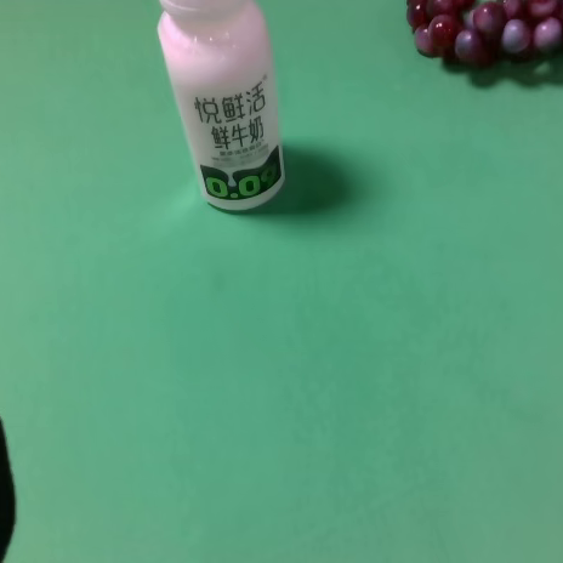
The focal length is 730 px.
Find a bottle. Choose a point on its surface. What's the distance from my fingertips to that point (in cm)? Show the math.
Where the fingertips would meet: at (304, 455), depth ≈ 12.4 cm
Bottle: at (220, 96), depth ≈ 33.2 cm
Forward = object depth - fingertip depth = 33.2 - 12.4 = 20.8 cm
Right of the fingertips ≈ -3.2 cm
Down from the fingertips ≈ -11.1 cm
Total distance = √(forward² + right² + down²) = √(20.8² + (-3.2)² + (-11.1)²) = 23.8 cm
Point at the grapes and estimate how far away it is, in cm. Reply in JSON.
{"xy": [521, 17], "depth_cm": 41.6}
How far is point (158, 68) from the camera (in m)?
0.475
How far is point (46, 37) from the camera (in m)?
0.500
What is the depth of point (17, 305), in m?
0.374
